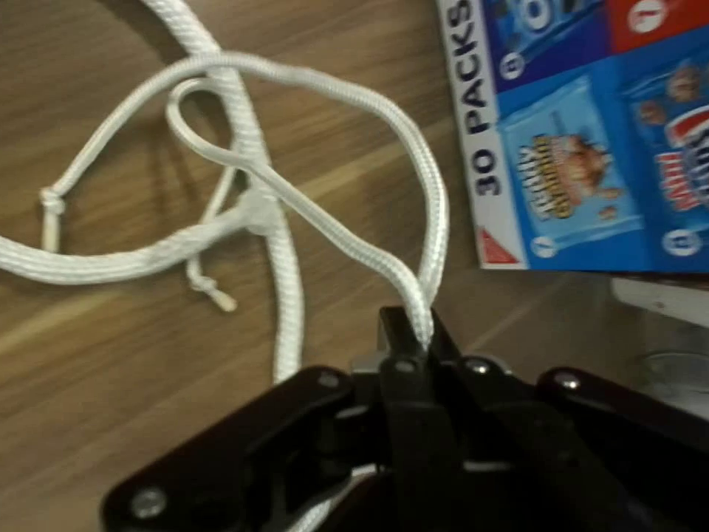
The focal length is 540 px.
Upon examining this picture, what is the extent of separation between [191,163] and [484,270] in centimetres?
23.8

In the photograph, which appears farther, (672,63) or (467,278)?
(467,278)

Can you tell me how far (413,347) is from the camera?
0.14 meters

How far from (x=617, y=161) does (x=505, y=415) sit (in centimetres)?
24.8

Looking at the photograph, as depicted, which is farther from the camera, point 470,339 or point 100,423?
point 470,339

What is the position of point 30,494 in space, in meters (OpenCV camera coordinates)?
(-0.161, 0.114, 0.257)

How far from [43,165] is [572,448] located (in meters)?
0.25

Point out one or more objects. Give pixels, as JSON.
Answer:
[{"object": "thick rope", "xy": [80, 270]}, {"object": "thin rope", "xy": [436, 199]}]

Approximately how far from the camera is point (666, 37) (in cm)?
26.9

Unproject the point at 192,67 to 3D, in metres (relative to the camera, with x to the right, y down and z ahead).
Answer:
(-0.085, -0.104, 0.278)

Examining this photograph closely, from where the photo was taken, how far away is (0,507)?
9.82 inches

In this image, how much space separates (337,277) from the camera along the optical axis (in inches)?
13.76

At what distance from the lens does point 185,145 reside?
11.31 inches

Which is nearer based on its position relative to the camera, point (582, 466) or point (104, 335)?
point (582, 466)

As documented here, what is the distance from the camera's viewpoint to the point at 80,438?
267 millimetres

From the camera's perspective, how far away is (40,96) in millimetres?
247

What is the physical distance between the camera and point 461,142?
1.295 ft

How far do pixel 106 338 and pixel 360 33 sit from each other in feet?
0.78
